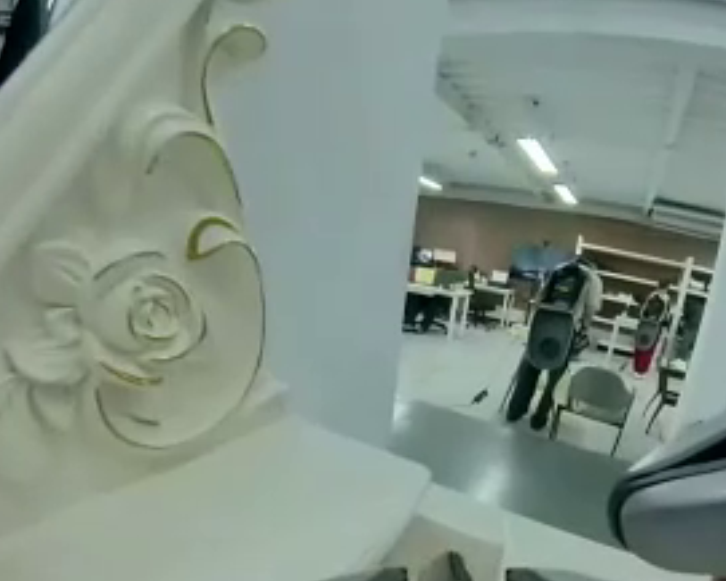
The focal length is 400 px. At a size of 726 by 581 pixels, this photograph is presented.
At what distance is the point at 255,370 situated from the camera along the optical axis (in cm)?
27.1

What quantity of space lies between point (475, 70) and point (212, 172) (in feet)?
10.901

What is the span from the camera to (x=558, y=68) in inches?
101.12

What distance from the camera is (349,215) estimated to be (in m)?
0.437

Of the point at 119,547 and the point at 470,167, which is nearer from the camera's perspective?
the point at 119,547

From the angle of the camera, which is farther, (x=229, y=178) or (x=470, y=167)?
(x=470, y=167)

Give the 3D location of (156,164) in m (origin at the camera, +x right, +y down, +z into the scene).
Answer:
(-0.104, -0.065, 0.204)

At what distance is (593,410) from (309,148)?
2507 mm

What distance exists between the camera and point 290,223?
14.36 inches

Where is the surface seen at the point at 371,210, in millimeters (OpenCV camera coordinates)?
(8, -91, 469)

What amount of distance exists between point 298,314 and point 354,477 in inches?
7.18

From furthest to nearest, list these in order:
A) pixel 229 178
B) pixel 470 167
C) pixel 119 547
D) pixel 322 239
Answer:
pixel 470 167 > pixel 322 239 > pixel 229 178 > pixel 119 547

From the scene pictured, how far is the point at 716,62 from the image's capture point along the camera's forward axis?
5.321 feet

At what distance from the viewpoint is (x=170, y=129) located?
202mm

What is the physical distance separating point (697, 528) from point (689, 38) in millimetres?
2553

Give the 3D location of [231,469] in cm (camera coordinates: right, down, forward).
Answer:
(-8.6, 10.9, 23.9)

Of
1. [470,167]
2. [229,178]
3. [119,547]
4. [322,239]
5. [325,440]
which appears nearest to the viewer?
[119,547]

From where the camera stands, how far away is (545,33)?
2.019 meters

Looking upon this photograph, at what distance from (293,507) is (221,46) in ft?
0.840

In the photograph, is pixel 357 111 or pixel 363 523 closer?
pixel 363 523

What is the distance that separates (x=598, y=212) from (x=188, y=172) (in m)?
4.716

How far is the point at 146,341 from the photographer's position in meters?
0.194

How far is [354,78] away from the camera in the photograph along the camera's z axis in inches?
15.87
